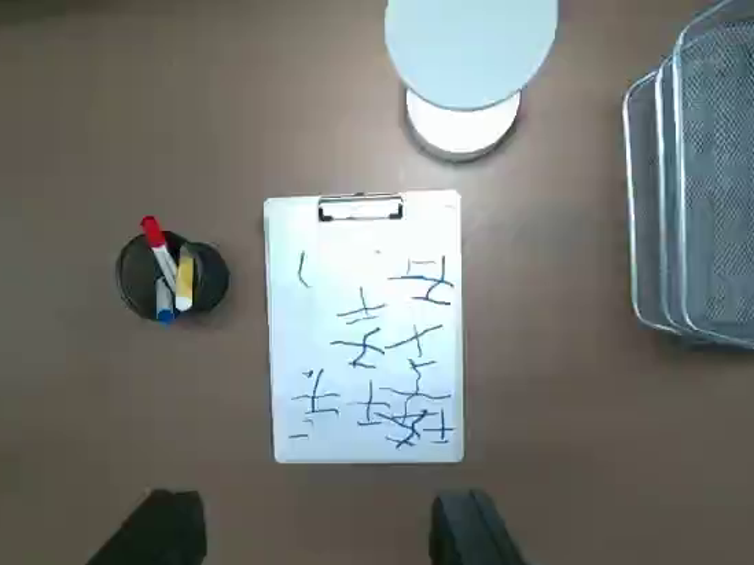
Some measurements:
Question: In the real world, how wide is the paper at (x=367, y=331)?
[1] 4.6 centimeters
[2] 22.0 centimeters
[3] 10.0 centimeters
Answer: 2

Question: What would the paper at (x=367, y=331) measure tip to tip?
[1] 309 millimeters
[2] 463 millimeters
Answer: 1

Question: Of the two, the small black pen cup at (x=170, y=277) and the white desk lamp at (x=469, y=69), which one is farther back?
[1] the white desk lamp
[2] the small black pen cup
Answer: 2

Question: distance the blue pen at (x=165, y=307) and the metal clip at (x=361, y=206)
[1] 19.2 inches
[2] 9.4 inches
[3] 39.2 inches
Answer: 2

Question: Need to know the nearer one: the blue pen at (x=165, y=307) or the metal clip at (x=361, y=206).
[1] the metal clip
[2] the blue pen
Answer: 2

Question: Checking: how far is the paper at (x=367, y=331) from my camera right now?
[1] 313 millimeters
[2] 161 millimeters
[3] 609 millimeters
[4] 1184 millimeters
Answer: 3

